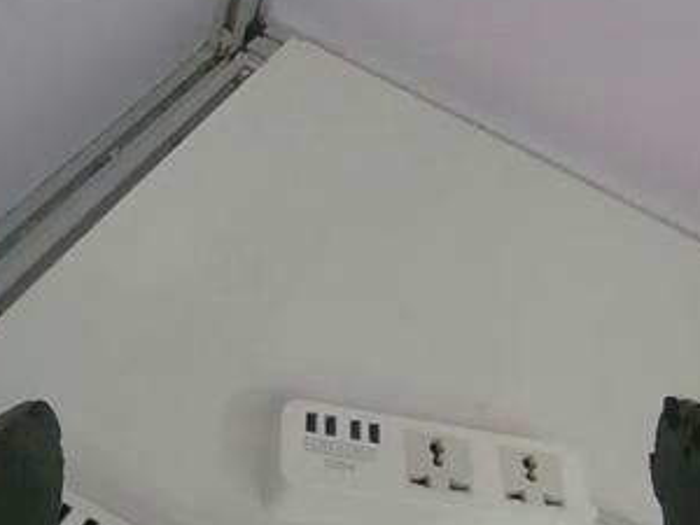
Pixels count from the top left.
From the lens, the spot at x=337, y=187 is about 645mm away.
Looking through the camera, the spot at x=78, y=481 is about 446mm away.
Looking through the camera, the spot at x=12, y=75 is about 528mm away.
